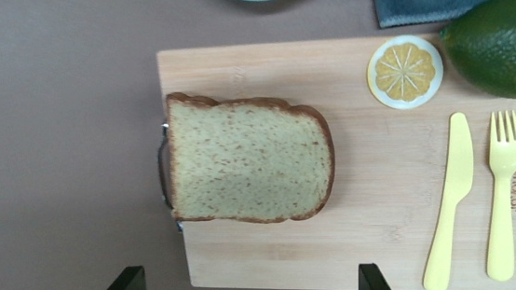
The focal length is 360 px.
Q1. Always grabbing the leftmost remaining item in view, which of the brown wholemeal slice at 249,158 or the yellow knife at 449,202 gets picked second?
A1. the yellow knife

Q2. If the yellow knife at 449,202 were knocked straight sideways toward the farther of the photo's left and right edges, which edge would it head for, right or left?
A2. left

